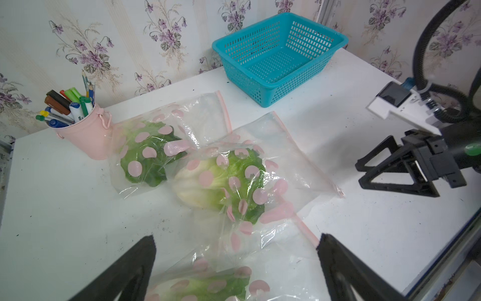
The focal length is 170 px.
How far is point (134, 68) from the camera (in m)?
0.51
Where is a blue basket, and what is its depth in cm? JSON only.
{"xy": [281, 50], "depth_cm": 66.8}
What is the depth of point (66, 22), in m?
0.38
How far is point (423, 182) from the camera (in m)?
0.23
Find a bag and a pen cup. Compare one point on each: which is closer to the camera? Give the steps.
Bag: pixel (154, 138), depth ≈ 30.9 cm
Pen cup: pixel (89, 134), depth ≈ 34.7 cm
Depths: 30.9 < 34.7
Closer: bag
